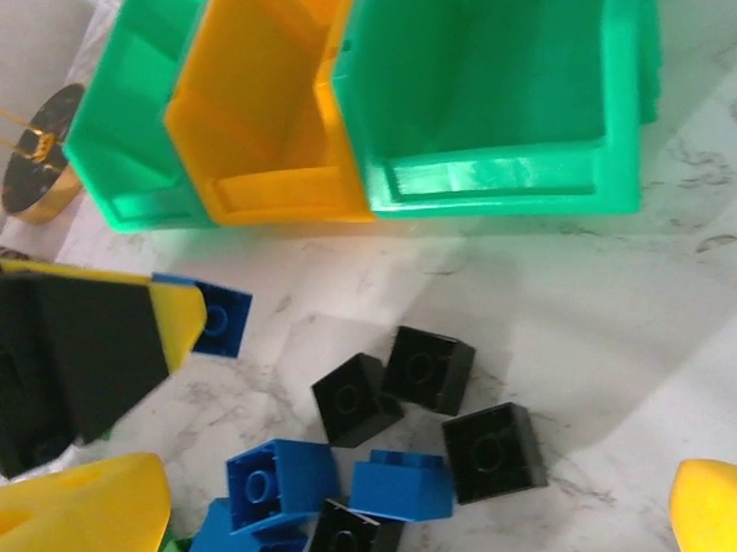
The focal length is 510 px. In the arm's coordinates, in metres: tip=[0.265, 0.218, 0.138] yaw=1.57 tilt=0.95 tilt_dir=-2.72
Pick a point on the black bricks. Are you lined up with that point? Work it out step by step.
Black bricks: at (492, 452)
Going straight down, the gripper lands at: (586, 495)
Offset right in the picture ≈ -0.028 m
Offset up in the picture ≈ 0.015 m
Picture right, in the arm's axes = (cos(yaw), sin(yaw)) = (cos(1.57), sin(1.57)) = (0.001, 1.000)
Picture up, in the arm's axes = (-sin(yaw), cos(yaw)) = (-1.000, 0.001)
Move = offset right * picture right + offset up * picture up = -0.028 * (0.001, 1.000) + 0.015 * (-1.000, 0.001) = (-0.015, -0.028) m
Target = tip + move = (0.265, 0.218) + (-0.015, -0.028) = (0.250, 0.190) m
Length of the move = sqrt((-0.015)^2 + (-0.028)^2) = 0.032 m
Lined up (within 0.02 m)? 0.032 >= 0.02, so no
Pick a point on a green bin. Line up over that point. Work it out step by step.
Green bin: at (494, 102)
Going straight down, the gripper lands at: (586, 495)
Offset right in the picture ≈ -0.022 m
Offset up in the picture ≈ 0.192 m
Picture right, in the arm's axes = (cos(yaw), sin(yaw)) = (cos(1.57), sin(1.57)) = (0.001, 1.000)
Picture up, in the arm's axes = (-sin(yaw), cos(yaw)) = (-1.000, 0.001)
Move = offset right * picture right + offset up * picture up = -0.022 * (0.001, 1.000) + 0.192 * (-1.000, 0.001) = (-0.192, -0.022) m
Target = tip + move = (0.265, 0.218) + (-0.192, -0.022) = (0.073, 0.196) m
Length of the move = sqrt((-0.192)^2 + (-0.022)^2) = 0.193 m
Lined up already (within 0.02 m)? 0.193 >= 0.02, so no
